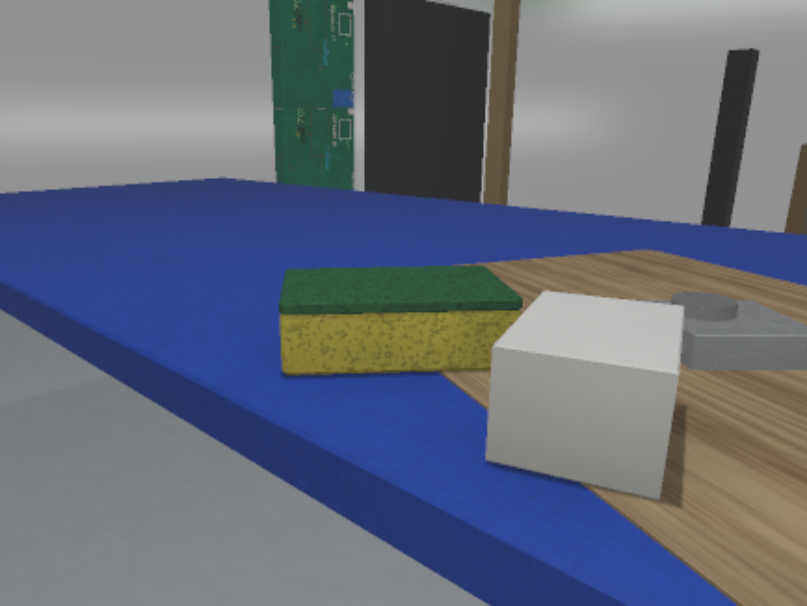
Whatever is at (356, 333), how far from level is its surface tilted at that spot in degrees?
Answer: approx. 90°
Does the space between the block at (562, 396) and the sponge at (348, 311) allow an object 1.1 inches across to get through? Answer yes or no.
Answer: no
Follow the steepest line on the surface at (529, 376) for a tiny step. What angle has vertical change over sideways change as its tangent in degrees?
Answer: approx. 90°
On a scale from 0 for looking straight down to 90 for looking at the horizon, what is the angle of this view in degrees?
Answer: approx. 75°
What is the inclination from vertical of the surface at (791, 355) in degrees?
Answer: approx. 0°
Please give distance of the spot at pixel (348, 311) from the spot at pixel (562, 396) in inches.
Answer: approx. 4.6 inches
